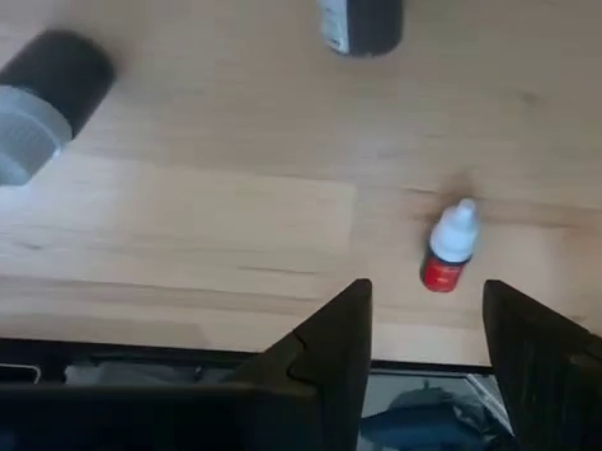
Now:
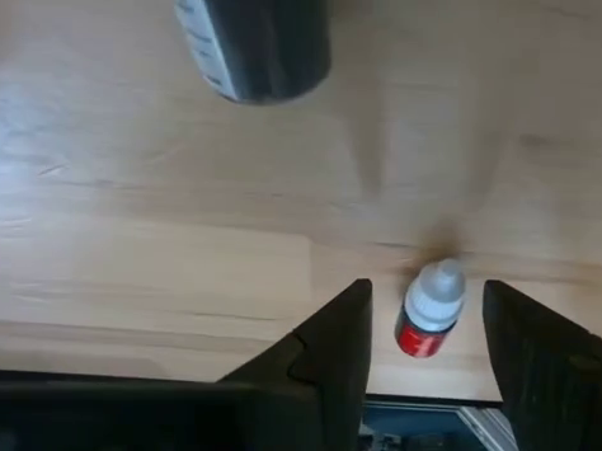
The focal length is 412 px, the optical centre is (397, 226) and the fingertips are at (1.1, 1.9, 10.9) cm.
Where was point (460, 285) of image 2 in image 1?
[475, 222]
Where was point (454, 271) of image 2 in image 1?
[471, 207]
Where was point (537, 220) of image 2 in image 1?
[534, 169]
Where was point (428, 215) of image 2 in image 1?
[449, 164]
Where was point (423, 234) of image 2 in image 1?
[444, 181]
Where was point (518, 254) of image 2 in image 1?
[520, 199]
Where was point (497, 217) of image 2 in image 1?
[502, 167]
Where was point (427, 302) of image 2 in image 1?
[450, 234]
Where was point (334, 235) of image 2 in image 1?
[374, 183]
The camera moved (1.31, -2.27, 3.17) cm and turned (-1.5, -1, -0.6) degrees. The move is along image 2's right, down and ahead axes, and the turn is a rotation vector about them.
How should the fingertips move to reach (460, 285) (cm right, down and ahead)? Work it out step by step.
Same point in image 1: (475, 222)
Lens distortion: small
Corrected for the turn = (475, 222) rotated by (1.5, 1, 0.6) degrees = (483, 212)
Shift in y = 212 − 285 = -73 px
Pixels from centre = 212 − 226 = -14 px
Depth = (focal length × move down − pixels from centre × move ahead) ÷ shift = (412 × (-2.27) − (-14) × 3.17) ÷ (-73) = (-935.24 − (-44.38)) ÷ (-73) = -890.86 ÷ (-73) = 12.2 cm
Right of the camera = (x − centre x) × depth ÷ focal length = (460 − 397) × 12.2 ÷ 412 = 1.9 cm
Down from the camera = (y − centre y) × depth ÷ focal length = (285 − 226) × 12.2 ÷ 412 = 1.7 cm
From the fingertips = (right, down, depth) − fingertips = (1.9, 1.7, 12.2) − (1.1, 1.9, 10.9) = (0.8, -0.2, 1.3) cm
Between the fingers? maybe
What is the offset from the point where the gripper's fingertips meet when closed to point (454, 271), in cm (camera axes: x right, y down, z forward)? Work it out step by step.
Same point in image 1: (471, 207)
Lens distortion: small
Corrected for the turn = (471, 207) rotated by (1.5, 1, 0.6) degrees = (479, 197)
Shift in y = 197 − 271 = -74 px
Pixels from centre = 197 − 226 = -29 px
Depth = (focal length × move down − pixels from centre × move ahead) ÷ shift = (412 × (-2.27) − (-29) × 3.17) ÷ (-74) = (-935.24 − (-91.93)) ÷ (-74) = -843.31 ÷ (-74) = 11.4 cm
Right of the camera = (x − centre x) × depth ÷ focal length = (454 − 397) × 11.4 ÷ 412 = 1.6 cm
Down from the camera = (y − centre y) × depth ÷ focal length = (271 − 226) × 11.4 ÷ 412 = 1.2 cm
From the fingertips = (right, down, depth) − fingertips = (1.6, 1.2, 11.4) − (1.1, 1.9, 10.9) = (0.5, -0.7, 0.5) cm
Between the fingers? maybe
